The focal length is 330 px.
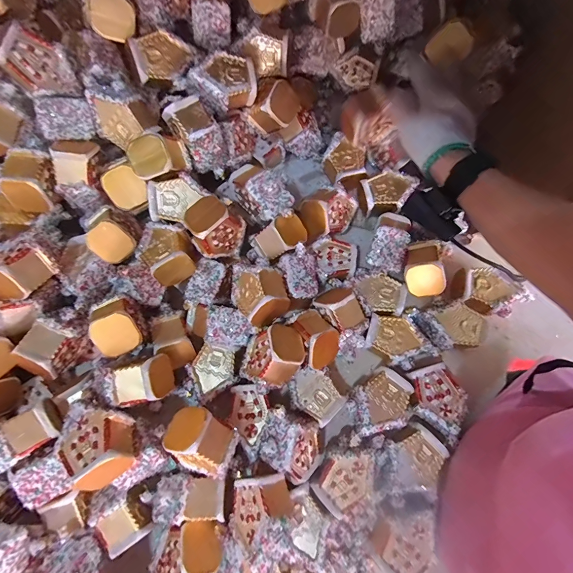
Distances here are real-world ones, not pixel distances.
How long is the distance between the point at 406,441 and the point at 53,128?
23.48 inches

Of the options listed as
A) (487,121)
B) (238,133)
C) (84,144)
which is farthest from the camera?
(487,121)

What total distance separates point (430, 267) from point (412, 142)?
0.157 meters

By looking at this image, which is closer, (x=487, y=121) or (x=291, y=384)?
(x=291, y=384)

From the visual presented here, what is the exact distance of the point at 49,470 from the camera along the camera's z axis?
37.5 cm

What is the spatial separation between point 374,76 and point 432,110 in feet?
0.692

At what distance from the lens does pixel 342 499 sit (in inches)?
15.45

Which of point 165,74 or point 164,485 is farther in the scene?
point 165,74

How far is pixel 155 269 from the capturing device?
0.411m

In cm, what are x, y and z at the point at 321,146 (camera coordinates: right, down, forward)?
(5.9, -23.3, 54.5)

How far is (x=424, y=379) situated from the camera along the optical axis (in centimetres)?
42.6

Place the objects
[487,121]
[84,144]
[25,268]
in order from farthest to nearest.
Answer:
1. [487,121]
2. [84,144]
3. [25,268]

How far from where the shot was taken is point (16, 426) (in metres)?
0.377

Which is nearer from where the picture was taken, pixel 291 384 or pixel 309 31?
pixel 291 384

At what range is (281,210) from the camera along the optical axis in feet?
1.428

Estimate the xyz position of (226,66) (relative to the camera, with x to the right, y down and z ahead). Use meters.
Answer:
(-0.080, -0.294, 0.437)

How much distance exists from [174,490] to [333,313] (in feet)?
0.921

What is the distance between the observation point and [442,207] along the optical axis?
378mm

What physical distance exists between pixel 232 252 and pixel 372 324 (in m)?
0.215

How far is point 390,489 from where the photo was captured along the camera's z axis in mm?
394

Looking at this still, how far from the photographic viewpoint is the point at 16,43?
14.95 inches

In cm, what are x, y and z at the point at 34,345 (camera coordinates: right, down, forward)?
(-30.2, 7.1, 39.2)

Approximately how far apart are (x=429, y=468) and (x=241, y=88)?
0.544 m
